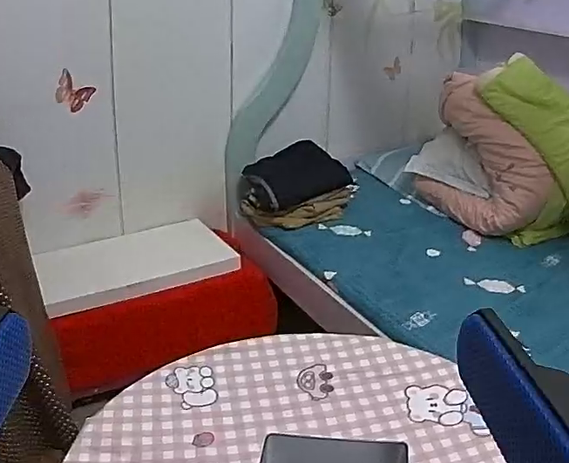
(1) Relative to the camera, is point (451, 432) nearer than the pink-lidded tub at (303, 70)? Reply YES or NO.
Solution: I don't see any pink-lidded tub in this image.
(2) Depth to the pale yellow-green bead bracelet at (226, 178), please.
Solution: I don't see any pale yellow-green bead bracelet in this image.
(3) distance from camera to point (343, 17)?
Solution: It's roughly 1.82 m from the lens.
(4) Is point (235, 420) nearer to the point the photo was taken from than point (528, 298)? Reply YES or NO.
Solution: YES.
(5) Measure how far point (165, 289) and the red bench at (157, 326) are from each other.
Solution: Approximately 0.11 m.
